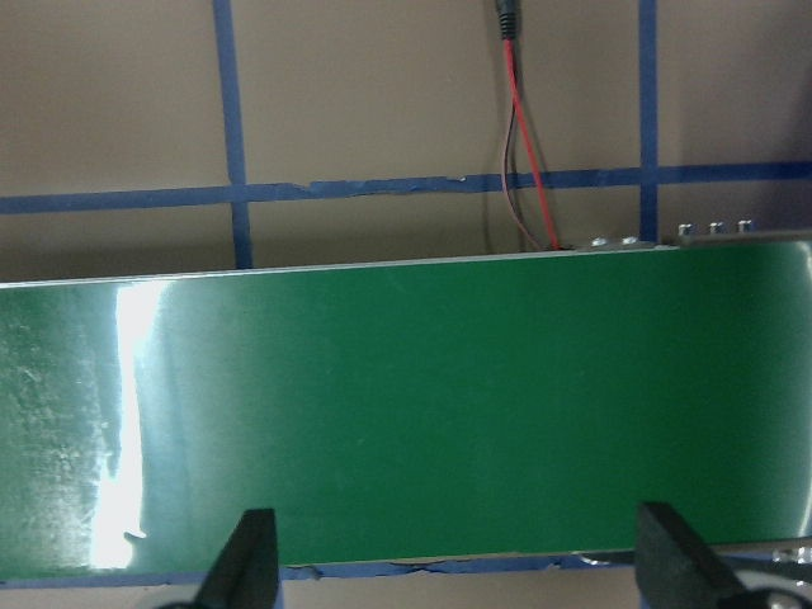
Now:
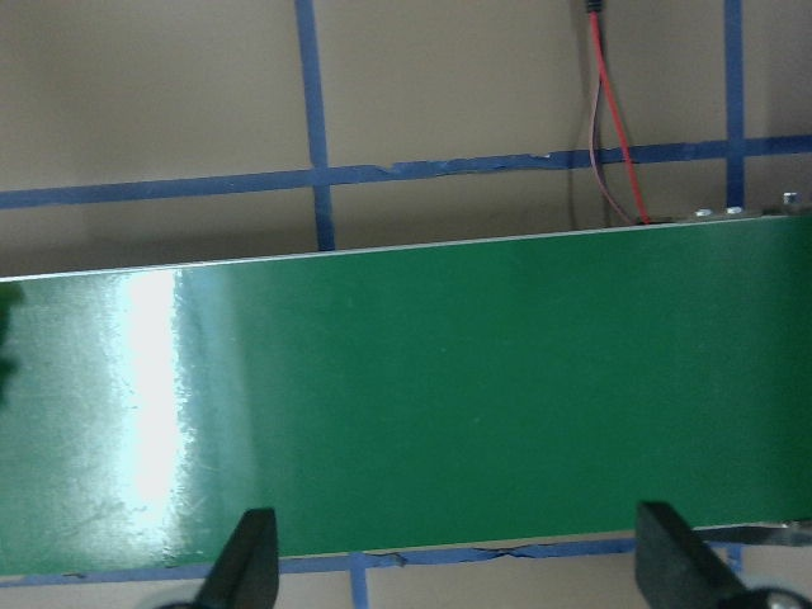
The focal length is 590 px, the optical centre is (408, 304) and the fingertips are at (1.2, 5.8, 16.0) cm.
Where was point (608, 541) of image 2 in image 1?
[522, 558]
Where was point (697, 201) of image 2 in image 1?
[610, 227]
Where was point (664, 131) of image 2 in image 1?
[579, 157]
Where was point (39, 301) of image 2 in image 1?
out of view
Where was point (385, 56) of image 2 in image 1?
[303, 74]
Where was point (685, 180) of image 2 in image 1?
[599, 206]
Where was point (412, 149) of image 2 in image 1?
[330, 168]
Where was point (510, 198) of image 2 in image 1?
[426, 220]
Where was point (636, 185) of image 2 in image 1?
[548, 211]
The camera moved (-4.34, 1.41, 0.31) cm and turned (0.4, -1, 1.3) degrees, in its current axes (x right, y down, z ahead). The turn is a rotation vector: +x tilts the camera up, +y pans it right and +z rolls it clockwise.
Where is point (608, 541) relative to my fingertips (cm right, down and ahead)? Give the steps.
Match in image 1: (522, 558)
Lens distortion: small
Corrected for the turn = (522, 558) rotated by (-0.4, 1, -1.3) degrees = (539, 561)
Shift in x = 539 − 608 = -69 px
Pixels from centre = 539 − 408 = 131 px
Depth = (focal length × move right − pixels from centre × move ahead) / shift = (590 × (-4.34) − 131 × 0.31) / (-69) = (-2560.6 − 40.61) / (-69) = -2601.21 / (-69) = 37.7 cm
Right of the camera = (x − centre x) × depth / focal length = (608 − 408) × 37.7 / 590 = 12.8 cm
Down from the camera = (y − centre y) × depth / focal length = (541 − 304) × 37.7 / 590 = 15.1 cm
Offset = (right, down, depth) − fingertips = (12.8, 15.1, 37.7) − (1.2, 5.8, 16.0) = (11.6, 9.3, 21.7) cm
Between the fingers? no
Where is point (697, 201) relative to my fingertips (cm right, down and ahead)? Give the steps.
Match in image 1: (610, 227)
Lens distortion: small
Corrected for the turn = (610, 227) rotated by (-0.4, 1, -1.3) degrees = (620, 226)
Shift in x = 620 − 697 = -77 px
Pixels from centre = 620 − 408 = 212 px
Depth = (focal length × move right − pixels from centre × move ahead) / shift = (590 × (-4.34) − 212 × 0.31) / (-77) = (-2560.6 − 65.72) / (-77) = -2626.32 / (-77) = 34.1 cm
Right of the camera = (x − centre x) × depth / focal length = (697 − 408) × 34.1 / 590 = 16.7 cm
Down from the camera = (y − centre y) × depth / focal length = (201 − 304) × 34.1 / 590 = -6.0 cm
Offset = (right, down, depth) − fingertips = (16.7, -6.0, 34.1) − (1.2, 5.8, 16.0) = (15.5, -11.8, 18.1) cm
Between the fingers? no
